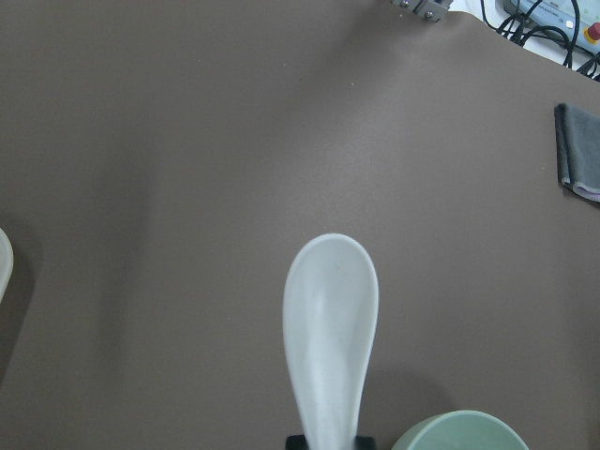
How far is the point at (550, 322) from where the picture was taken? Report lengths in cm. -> 44 cm
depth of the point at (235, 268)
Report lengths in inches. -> 14 in
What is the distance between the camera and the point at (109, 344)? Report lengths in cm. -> 30 cm
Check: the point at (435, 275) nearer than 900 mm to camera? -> Yes
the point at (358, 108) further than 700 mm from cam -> No
